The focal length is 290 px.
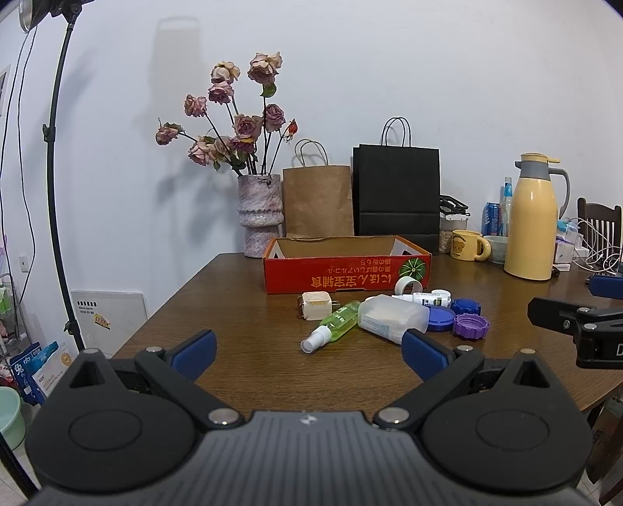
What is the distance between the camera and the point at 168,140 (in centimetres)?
70.2

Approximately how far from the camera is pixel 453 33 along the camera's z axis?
752mm

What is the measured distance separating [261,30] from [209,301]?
0.893m

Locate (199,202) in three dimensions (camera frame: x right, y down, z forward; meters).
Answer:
(-0.366, -0.189, 0.907)

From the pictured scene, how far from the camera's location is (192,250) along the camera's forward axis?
945 millimetres

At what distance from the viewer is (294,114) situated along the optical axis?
2.765 feet

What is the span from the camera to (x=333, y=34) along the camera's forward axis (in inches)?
30.25

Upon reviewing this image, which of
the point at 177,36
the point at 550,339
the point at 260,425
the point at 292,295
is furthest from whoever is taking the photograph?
the point at 177,36

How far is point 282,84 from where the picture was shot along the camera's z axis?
2.675ft

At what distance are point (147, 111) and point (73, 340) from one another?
1.106 metres

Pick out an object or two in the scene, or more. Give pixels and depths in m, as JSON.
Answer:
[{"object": "white charger cube", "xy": [316, 304], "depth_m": 0.434}, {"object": "green spray bottle", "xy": [335, 321], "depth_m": 0.374}, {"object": "yellow mug", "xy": [465, 244], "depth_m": 0.754}, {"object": "purple lid", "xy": [471, 326], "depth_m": 0.346}, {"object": "yellow thermos", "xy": [534, 218], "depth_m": 0.534}, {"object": "brown paper bag", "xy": [317, 201], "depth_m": 0.849}]

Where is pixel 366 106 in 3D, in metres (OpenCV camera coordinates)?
(0.184, -0.494, 0.838)

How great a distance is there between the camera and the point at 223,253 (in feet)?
3.115

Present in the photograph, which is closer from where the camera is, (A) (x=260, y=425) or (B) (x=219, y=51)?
(A) (x=260, y=425)

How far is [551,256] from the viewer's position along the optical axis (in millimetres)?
542

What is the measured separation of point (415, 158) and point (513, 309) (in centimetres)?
52.6

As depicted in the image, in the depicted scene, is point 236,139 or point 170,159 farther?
point 170,159

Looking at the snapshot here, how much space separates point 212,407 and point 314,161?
35.02 inches
